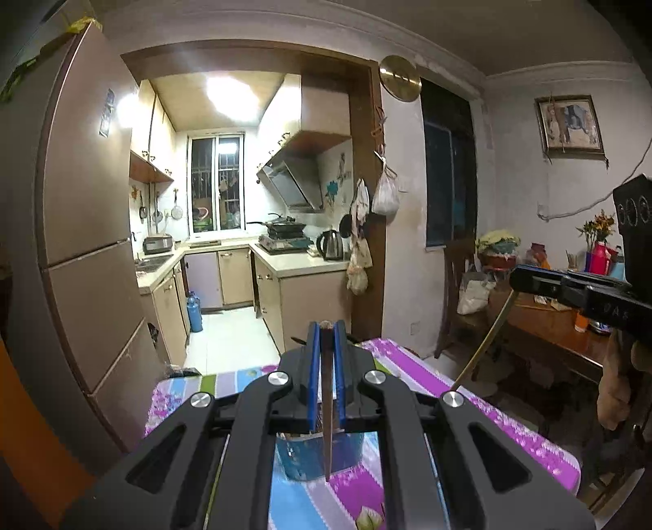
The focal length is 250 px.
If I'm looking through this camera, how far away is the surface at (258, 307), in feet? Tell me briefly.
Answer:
I'd estimate 9.1 feet.
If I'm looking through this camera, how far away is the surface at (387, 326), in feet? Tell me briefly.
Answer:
I'd estimate 5.1 feet.
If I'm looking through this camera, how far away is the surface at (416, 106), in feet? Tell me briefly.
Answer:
I'd estimate 4.4 feet.
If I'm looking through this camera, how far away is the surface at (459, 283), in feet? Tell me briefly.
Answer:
I'd estimate 5.6 feet.
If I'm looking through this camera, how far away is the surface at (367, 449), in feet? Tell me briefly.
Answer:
I'd estimate 1.3 feet.
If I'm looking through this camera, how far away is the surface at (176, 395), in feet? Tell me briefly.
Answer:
I'd estimate 1.7 feet.
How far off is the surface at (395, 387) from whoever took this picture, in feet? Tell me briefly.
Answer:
Approximately 0.2 feet.
